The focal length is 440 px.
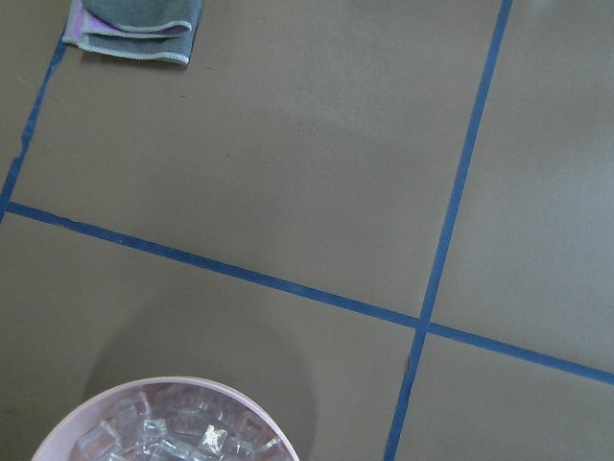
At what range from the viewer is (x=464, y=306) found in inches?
16.41

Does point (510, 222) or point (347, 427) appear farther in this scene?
point (510, 222)

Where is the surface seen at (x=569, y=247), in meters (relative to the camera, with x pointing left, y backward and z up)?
(-0.252, -0.427, -0.018)

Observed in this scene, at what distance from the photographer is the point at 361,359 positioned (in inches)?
16.04

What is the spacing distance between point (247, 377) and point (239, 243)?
12.2 centimetres

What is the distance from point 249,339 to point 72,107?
27.5 centimetres

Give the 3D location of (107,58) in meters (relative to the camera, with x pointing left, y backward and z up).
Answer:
(0.192, -0.425, 0.164)

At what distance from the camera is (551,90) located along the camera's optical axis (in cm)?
44.2

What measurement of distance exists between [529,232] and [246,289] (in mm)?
275

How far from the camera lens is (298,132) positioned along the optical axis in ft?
1.400

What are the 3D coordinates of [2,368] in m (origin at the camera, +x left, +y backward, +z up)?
(0.271, -0.391, -0.123)

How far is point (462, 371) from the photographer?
41.1 cm

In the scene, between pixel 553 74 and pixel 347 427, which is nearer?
pixel 347 427

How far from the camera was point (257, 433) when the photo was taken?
0.347 m

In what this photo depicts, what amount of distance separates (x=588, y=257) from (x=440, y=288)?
149 millimetres

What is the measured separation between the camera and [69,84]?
16.56 inches

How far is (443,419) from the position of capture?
15.96 inches

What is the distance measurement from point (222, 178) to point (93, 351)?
0.637 ft

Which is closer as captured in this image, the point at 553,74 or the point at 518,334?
the point at 518,334

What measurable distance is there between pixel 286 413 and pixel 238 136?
0.259m

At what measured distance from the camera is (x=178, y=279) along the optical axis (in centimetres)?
40.7
